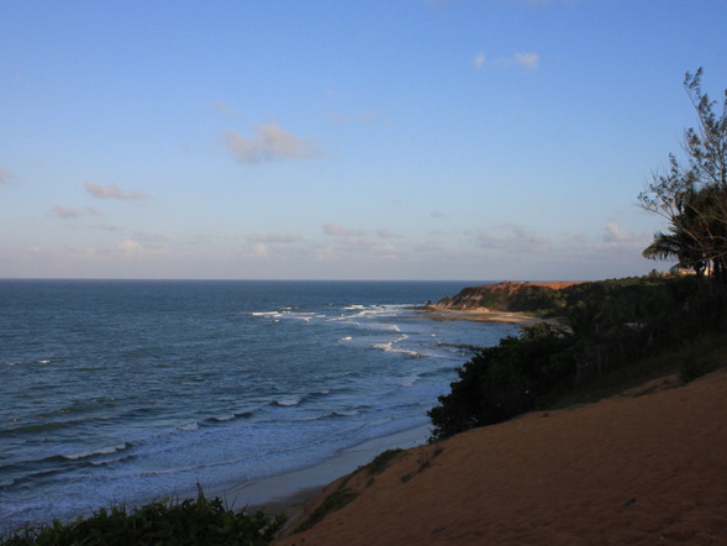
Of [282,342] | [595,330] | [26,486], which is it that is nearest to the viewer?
[26,486]

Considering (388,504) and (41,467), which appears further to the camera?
(41,467)

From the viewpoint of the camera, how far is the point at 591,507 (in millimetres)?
7741

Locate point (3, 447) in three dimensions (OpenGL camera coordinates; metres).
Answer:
(-12.94, -6.28, -23.06)

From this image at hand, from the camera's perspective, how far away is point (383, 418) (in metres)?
28.1

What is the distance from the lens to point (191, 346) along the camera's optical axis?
54.8 metres

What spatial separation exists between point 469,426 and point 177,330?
180 feet

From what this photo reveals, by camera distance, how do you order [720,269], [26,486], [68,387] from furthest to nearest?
[68,387] → [720,269] → [26,486]

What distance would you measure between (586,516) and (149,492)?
14.5m

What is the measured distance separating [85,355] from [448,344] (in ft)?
97.2

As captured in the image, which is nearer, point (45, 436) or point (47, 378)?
point (45, 436)

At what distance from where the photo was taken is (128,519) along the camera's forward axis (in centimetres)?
586

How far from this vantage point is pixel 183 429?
2626 cm

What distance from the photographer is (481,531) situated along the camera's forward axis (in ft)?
25.8

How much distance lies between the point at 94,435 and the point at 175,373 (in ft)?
49.4

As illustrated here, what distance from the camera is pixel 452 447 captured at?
573 inches

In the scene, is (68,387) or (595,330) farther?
(68,387)

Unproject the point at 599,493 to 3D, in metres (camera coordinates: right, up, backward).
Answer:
(3.21, -3.00, -8.26)

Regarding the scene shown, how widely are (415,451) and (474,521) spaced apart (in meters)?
7.11

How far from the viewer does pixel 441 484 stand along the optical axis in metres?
11.7

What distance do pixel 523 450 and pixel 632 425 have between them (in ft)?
7.20

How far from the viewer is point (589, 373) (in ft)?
65.4

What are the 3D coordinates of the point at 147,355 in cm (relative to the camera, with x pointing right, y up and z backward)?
(-1664, -634, -4872)
